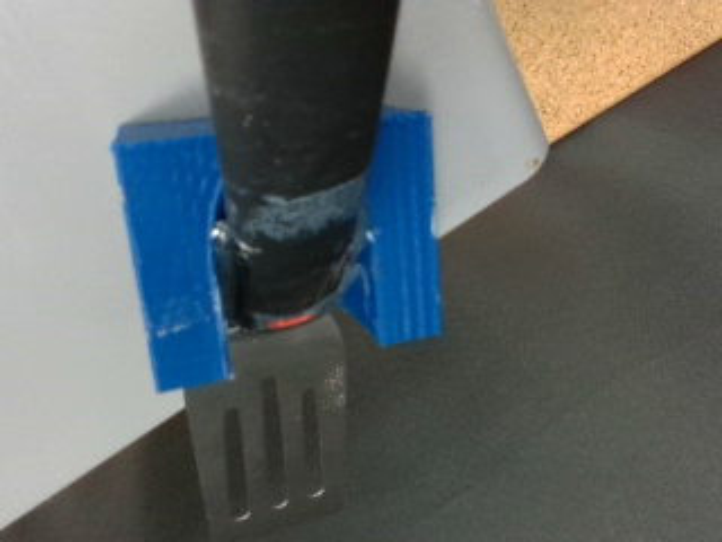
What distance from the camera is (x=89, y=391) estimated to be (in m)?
0.162

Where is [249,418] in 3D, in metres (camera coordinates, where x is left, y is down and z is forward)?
(0.032, 0.040, 0.182)

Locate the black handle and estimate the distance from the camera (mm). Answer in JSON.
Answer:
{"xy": [294, 114], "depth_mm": 82}

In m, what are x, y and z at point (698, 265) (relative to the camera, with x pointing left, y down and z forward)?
(-0.159, -0.001, 0.338)

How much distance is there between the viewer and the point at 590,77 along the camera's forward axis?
0.452 meters

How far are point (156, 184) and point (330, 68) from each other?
33 mm

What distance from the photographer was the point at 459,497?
300 mm

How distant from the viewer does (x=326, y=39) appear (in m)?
0.077

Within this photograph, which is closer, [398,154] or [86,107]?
[398,154]

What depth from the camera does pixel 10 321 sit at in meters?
0.148

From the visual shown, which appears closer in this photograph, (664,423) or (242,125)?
(242,125)

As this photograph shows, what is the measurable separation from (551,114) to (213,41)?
0.411 m

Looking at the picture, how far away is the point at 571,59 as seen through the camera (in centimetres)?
44.3

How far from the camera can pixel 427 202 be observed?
0.116 m

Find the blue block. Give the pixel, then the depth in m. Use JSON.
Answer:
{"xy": [159, 249], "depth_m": 0.100}

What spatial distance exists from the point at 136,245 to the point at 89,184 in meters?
0.048

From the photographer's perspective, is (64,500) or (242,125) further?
(64,500)

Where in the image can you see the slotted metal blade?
[276, 441]

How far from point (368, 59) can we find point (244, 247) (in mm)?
34

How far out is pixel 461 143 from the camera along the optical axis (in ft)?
0.535
